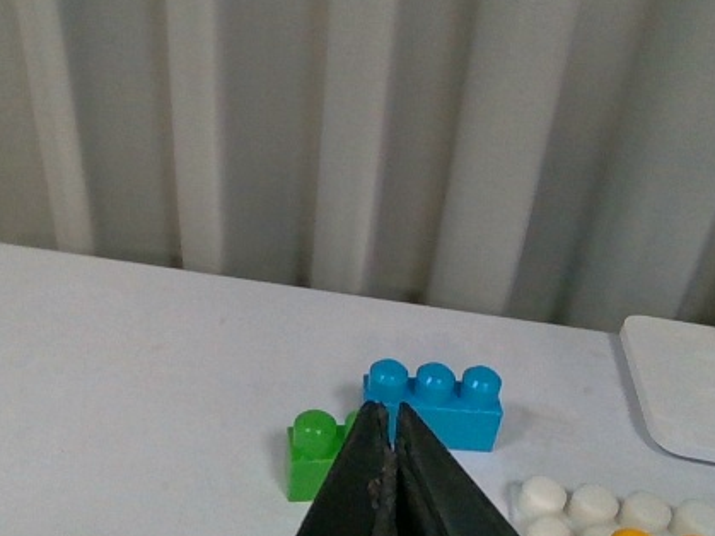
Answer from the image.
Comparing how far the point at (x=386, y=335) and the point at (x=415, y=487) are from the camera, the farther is the point at (x=386, y=335).
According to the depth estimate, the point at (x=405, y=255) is 71.9 centimetres from the camera.
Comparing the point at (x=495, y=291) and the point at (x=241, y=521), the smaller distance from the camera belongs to the point at (x=241, y=521).
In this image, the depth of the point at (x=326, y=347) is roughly 58.5 centimetres.
